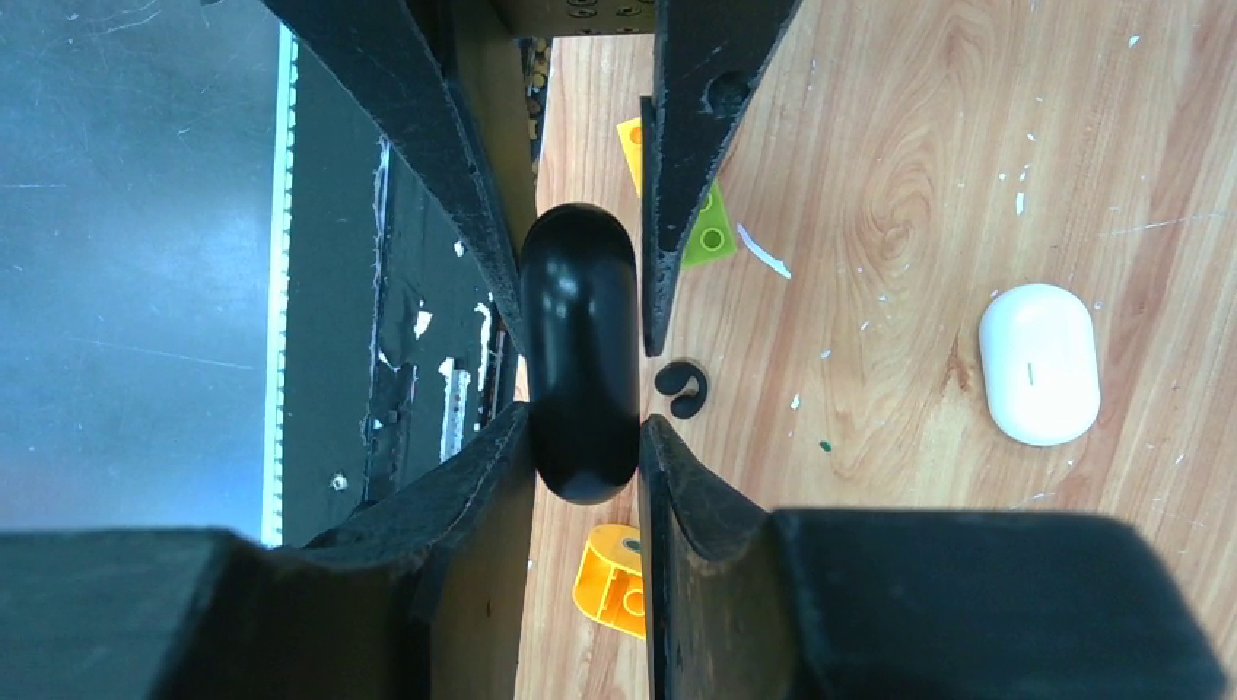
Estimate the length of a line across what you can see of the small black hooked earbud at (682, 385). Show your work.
Physical size ≈ 2.7 cm
Opposite edges: (669, 363), (698, 410)
Size in the image = √((698 − 669)² + (410 − 363)²) = 55 px
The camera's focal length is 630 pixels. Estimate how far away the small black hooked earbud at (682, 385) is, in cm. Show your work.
Depth = focal length × physical size / size in the image = 630 × 2.7 / 55 = 30.9 cm
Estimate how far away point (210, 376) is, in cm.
35.7
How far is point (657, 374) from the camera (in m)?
0.304
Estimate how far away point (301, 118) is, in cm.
31.8
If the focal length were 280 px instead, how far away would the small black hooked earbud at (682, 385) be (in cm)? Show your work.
Depth = focal length × physical size / size in the image = 280 × 2.7 / 55 = 13.7 cm
